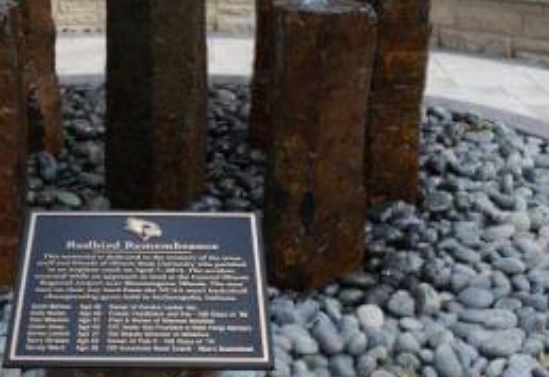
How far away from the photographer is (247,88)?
729cm

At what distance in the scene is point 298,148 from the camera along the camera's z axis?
15.5ft

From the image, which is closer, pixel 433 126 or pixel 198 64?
pixel 198 64

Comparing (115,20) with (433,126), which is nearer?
(115,20)

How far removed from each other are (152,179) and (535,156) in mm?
2178

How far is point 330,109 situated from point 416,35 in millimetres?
977

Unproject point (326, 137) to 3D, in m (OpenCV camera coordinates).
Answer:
(0.18, -0.18, 4.73)

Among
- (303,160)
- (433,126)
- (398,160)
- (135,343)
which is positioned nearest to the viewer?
(135,343)

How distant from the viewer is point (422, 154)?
6380 millimetres

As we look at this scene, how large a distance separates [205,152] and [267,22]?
37.7 inches

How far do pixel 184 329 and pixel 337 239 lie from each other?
2.11 metres

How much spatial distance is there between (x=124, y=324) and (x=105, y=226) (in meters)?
0.40

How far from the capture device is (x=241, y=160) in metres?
6.11

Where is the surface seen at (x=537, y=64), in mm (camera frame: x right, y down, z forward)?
(1744, -826, 9007)

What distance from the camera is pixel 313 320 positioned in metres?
4.69

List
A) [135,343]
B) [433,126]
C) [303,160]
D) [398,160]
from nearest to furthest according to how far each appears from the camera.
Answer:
[135,343]
[303,160]
[398,160]
[433,126]

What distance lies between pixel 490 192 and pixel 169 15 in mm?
1714

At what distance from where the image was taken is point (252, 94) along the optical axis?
21.0 ft

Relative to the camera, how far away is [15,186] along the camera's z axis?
474 centimetres

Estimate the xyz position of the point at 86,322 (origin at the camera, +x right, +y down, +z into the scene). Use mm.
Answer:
(-403, 287, 2840)

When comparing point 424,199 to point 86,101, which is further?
point 86,101

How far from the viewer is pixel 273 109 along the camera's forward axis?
15.7 feet

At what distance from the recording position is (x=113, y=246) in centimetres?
311
